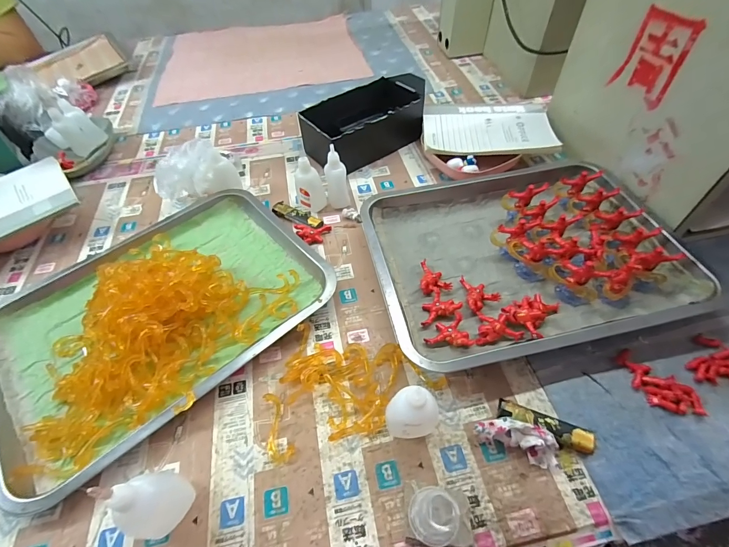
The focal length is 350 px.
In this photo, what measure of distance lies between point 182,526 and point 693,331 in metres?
0.515

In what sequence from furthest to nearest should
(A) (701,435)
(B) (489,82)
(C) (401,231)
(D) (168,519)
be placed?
(B) (489,82)
(C) (401,231)
(A) (701,435)
(D) (168,519)

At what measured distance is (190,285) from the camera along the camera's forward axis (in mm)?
389

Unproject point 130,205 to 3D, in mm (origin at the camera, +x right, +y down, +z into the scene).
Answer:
(-355, -103, 533)

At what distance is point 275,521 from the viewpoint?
0.284 meters

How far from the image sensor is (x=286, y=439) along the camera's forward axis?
0.322m

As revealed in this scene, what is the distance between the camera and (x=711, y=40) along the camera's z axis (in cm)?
33.7

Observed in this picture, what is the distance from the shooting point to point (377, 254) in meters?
0.405

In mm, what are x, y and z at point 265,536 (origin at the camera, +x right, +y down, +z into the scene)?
(-78, 208, 279)

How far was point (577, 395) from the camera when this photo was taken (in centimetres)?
33.7

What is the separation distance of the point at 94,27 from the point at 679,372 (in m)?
2.405

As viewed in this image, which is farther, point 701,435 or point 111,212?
point 111,212

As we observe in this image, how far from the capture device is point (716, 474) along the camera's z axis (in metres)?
0.290

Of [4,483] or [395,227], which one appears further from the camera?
[395,227]

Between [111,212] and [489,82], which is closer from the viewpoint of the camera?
[111,212]

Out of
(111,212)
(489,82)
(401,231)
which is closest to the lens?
(401,231)

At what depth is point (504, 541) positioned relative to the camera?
0.897 feet

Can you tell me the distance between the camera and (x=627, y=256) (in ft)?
1.283

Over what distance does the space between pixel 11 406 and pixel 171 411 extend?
17.3cm

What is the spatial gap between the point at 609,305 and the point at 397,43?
2.482 ft

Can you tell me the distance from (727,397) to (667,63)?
34.8 cm

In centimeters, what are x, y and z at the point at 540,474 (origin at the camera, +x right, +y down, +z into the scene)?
(14.9, 17.0, 29.9)

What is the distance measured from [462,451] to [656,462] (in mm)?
162
